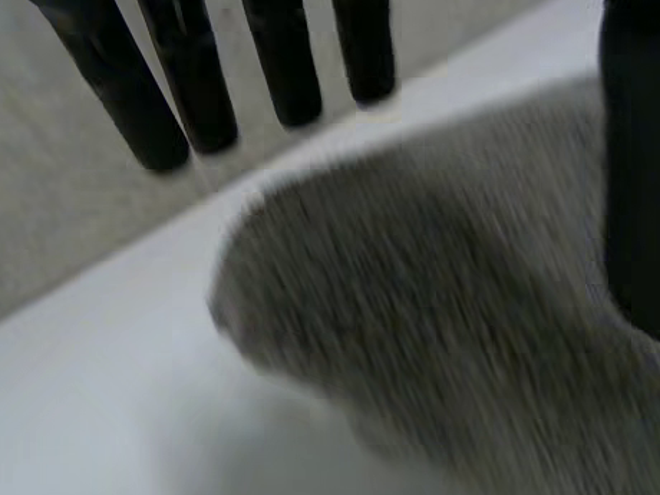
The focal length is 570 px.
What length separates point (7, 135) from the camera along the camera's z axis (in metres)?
0.471

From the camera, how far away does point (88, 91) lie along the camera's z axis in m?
0.496

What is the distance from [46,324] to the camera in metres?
0.452

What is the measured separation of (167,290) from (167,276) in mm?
22

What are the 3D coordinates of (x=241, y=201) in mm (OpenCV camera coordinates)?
(-81, -43, 527)

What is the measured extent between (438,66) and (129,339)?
18.92 inches

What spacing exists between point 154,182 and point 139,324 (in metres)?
0.182

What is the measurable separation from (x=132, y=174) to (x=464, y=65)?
383 mm

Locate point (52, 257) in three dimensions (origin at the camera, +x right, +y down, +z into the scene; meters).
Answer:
(-0.243, 0.009, 0.504)

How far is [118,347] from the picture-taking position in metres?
0.383

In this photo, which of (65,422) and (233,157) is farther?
(233,157)

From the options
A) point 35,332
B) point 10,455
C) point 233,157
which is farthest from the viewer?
point 233,157

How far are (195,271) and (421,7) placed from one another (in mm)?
429

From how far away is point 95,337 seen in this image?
0.406 metres

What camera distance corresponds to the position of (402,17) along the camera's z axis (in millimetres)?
647

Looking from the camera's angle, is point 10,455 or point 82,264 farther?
point 82,264

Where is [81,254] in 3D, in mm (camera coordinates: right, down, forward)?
(-223, 6, 514)

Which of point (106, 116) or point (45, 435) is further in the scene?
point (106, 116)

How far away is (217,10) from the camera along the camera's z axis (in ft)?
1.770

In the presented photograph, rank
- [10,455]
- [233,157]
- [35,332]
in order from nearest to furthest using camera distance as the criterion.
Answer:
[10,455] < [35,332] < [233,157]

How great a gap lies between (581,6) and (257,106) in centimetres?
43.6

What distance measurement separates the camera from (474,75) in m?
0.596

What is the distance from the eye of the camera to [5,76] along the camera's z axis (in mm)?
463
